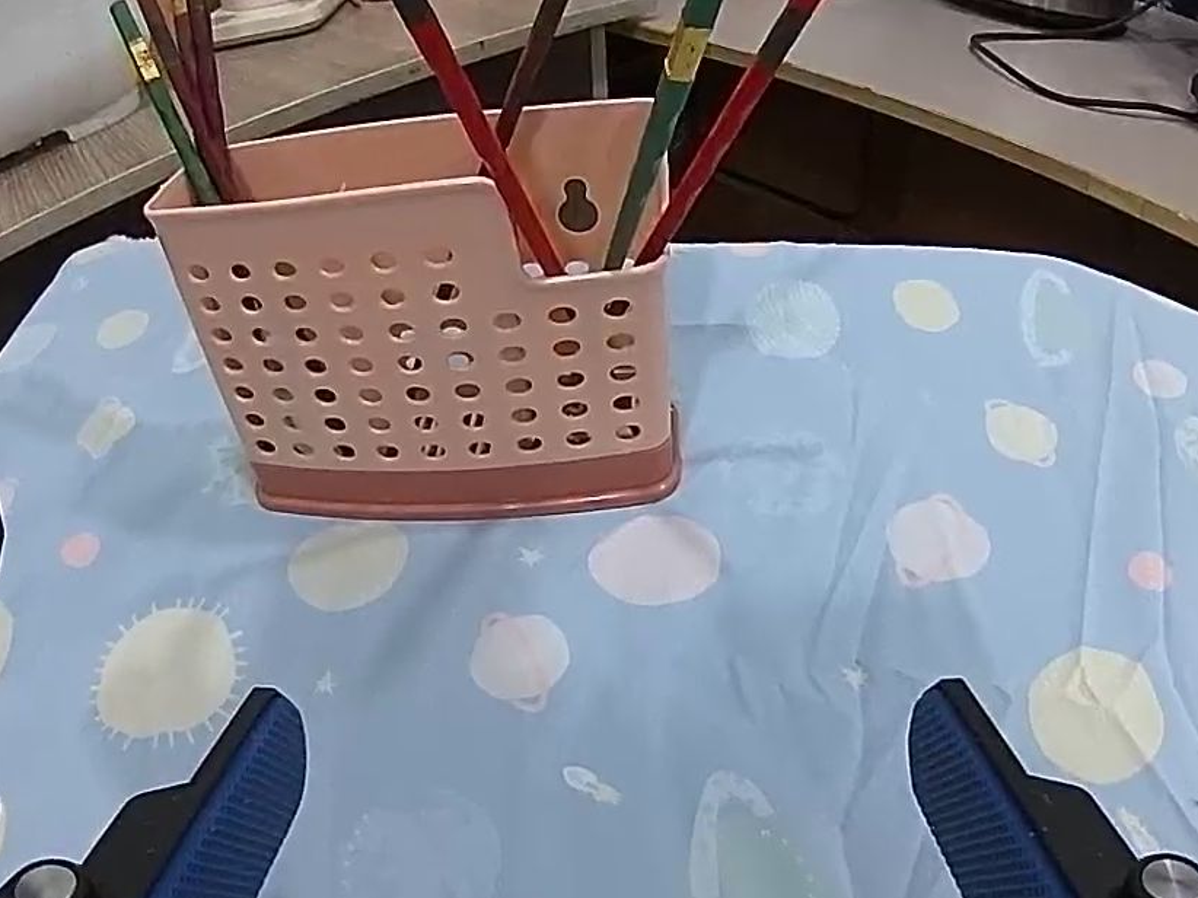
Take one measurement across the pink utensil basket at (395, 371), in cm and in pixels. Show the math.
Real size ~ 16.2 cm
Edge pixels: (395, 121), (431, 518)
Size in pixels = sqrt((431 - 395)**2 + (518 - 121)**2) = 399 px
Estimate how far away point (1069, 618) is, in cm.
30.0
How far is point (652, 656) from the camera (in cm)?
31.1
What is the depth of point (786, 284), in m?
0.445
